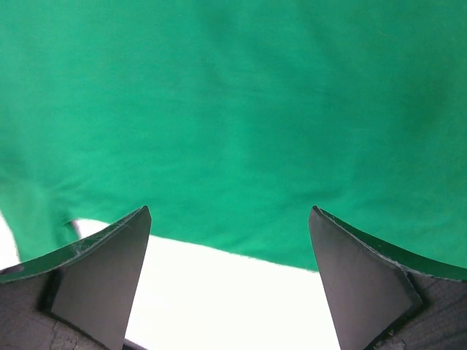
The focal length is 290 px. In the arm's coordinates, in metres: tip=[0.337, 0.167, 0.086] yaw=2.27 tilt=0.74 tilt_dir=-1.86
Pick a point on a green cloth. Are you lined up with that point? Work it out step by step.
Green cloth: pixel (229, 116)
Where the gripper would land if it went straight down: (271, 181)
Offset right in the picture: about -0.033 m
Offset up in the picture: about 0.046 m
Picture right, in the arm's axes = (cos(yaw), sin(yaw)) = (cos(2.27), sin(2.27)) = (-0.644, 0.765)
Picture up, in the arm's axes = (-sin(yaw), cos(yaw)) = (-0.765, -0.644)
Move = offset right * picture right + offset up * picture up = -0.033 * (-0.644, 0.765) + 0.046 * (-0.765, -0.644) = (-0.014, -0.055) m
Goal = tip + move = (0.337, 0.167) + (-0.014, -0.055) = (0.323, 0.112) m
Length of the move = sqrt((-0.014)^2 + (-0.055)^2) = 0.057 m
Lined up (within 0.02 m)? 0.057 >= 0.02, so no
